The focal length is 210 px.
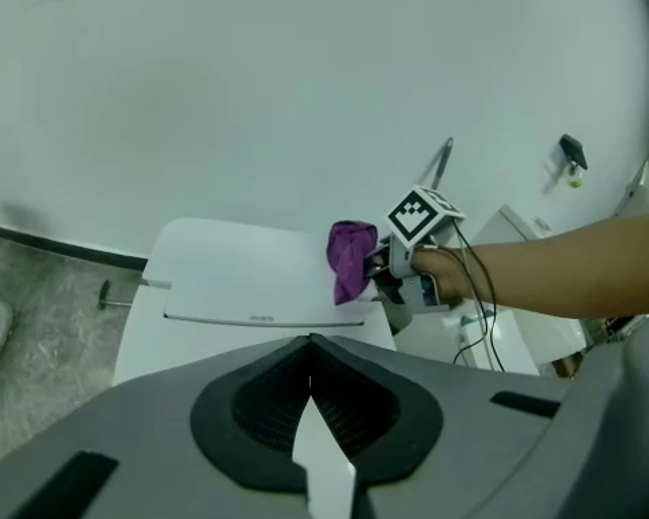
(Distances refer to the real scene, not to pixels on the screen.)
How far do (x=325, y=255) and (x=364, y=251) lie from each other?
0.277 ft

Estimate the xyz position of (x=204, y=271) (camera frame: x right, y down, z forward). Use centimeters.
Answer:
(-18.1, 2.2, 28.7)

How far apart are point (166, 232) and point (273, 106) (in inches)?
13.61

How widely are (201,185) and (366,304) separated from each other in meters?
0.509

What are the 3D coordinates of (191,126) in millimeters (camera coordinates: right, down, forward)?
(-306, -302, 362)

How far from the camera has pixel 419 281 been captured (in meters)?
0.257

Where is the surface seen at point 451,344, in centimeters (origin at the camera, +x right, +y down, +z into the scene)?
(35.0, 24.0, 52.5)

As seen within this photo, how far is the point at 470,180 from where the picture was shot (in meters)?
0.637

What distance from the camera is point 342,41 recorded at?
290 millimetres

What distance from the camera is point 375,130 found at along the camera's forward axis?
0.464 m

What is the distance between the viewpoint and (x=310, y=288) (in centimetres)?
35.1

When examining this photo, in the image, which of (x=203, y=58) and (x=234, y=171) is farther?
(x=234, y=171)

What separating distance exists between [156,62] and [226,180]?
331 mm

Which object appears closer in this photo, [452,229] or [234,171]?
[452,229]

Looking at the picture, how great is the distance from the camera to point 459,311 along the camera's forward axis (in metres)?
0.561

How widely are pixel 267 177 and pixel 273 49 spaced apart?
307mm

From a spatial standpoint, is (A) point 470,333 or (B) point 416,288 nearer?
(B) point 416,288

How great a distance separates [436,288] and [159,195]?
0.689 m

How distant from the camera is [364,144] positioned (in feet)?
1.604

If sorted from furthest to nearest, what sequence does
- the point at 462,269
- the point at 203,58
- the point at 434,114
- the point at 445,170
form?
the point at 445,170, the point at 434,114, the point at 203,58, the point at 462,269

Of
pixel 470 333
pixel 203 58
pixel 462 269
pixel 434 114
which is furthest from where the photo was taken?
pixel 470 333

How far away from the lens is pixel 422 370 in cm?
7.8

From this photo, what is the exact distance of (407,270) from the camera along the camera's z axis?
25.9 centimetres
